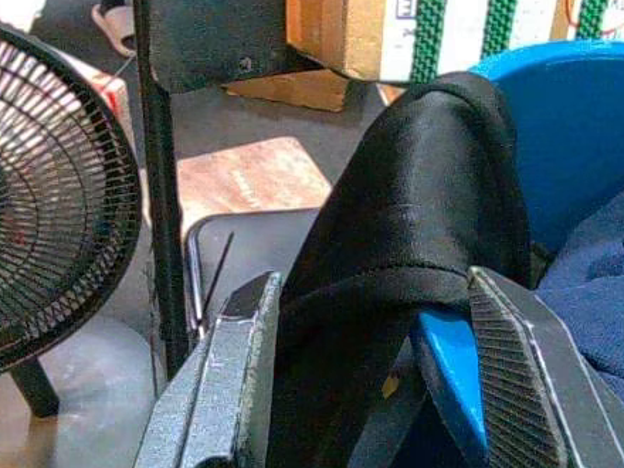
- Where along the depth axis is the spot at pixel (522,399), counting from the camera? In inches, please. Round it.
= 3
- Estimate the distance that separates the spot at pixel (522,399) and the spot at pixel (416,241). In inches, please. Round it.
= 4
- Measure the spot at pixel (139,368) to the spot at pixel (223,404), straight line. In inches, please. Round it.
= 32
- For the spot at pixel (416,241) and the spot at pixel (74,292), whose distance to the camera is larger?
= spot at pixel (74,292)
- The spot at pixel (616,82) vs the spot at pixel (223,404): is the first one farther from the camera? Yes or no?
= yes
